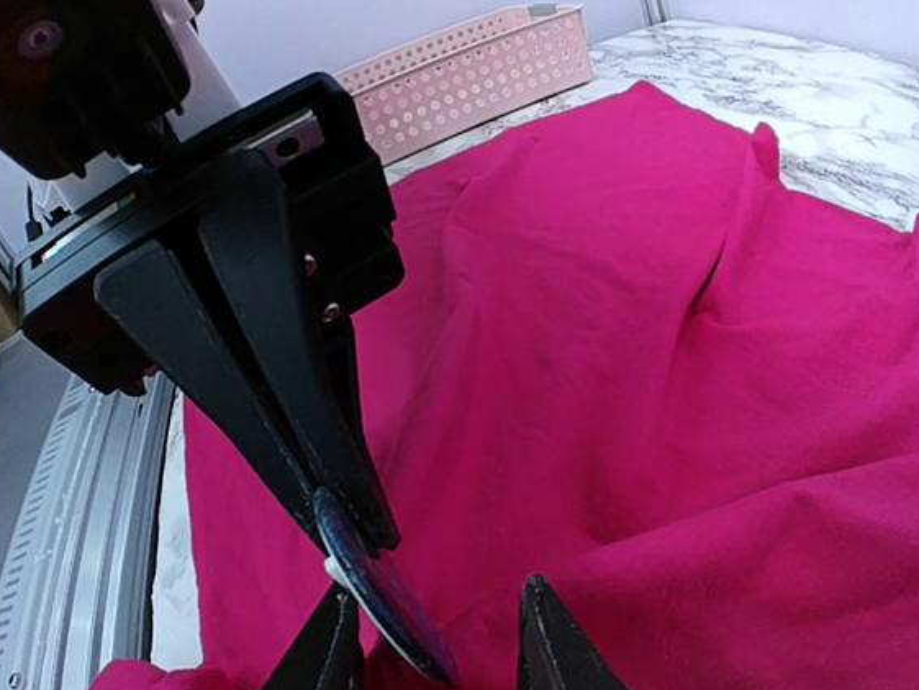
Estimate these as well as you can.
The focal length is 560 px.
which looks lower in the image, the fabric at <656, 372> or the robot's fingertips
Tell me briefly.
In the image, the robot's fingertips appear lower than the fabric at <656, 372>.
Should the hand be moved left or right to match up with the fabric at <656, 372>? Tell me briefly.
Right, I think.
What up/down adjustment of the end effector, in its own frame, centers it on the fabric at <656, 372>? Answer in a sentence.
Go 23 mm down.
